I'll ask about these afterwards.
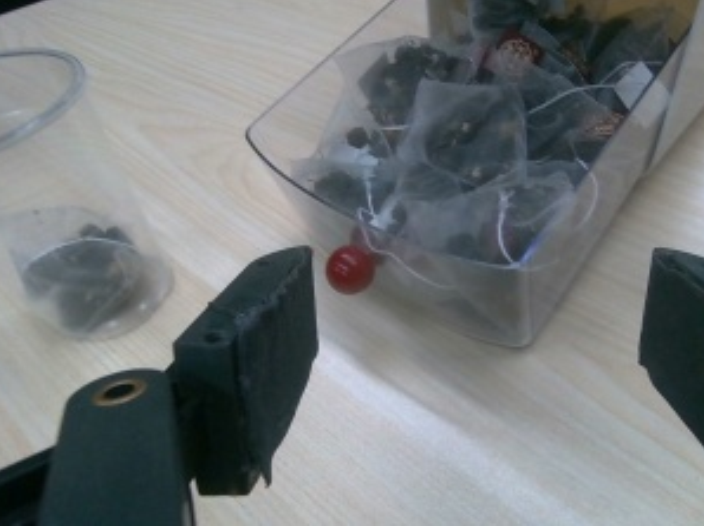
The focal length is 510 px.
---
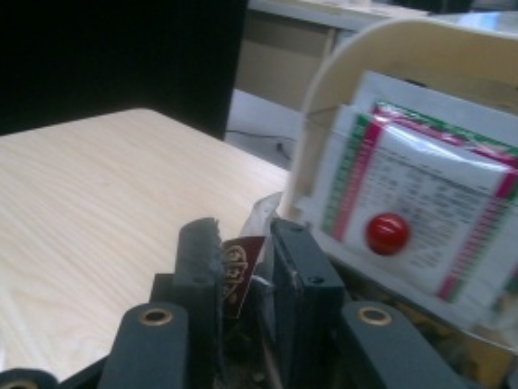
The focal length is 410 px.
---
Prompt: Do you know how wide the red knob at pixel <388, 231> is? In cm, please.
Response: 1.6

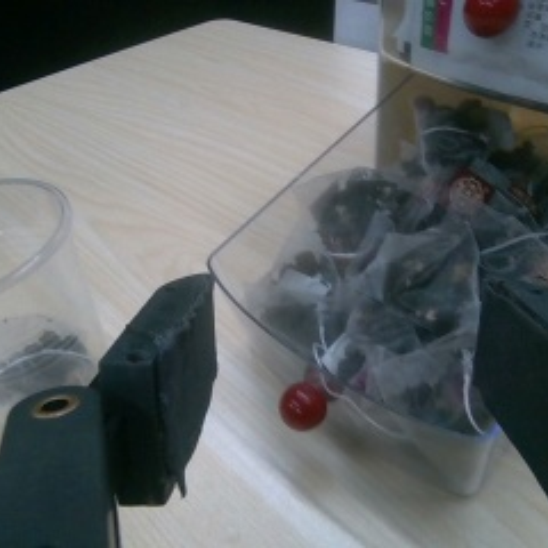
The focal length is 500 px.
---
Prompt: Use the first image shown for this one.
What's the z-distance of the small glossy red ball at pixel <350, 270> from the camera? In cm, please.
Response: 17.7

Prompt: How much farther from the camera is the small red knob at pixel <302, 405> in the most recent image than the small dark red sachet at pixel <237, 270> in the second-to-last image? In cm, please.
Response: 7.2

